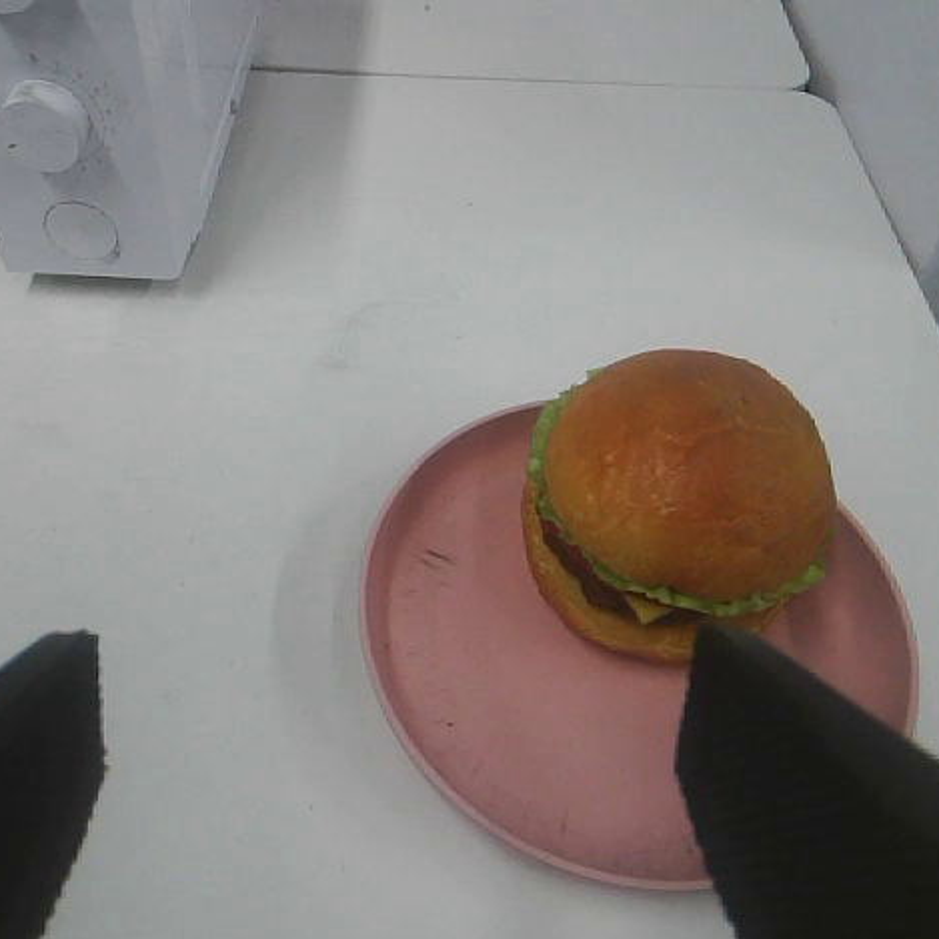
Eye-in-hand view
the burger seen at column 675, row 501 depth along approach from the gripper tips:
183 mm
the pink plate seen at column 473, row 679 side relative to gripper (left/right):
right
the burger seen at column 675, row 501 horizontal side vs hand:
right
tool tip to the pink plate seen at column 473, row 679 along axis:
220 mm
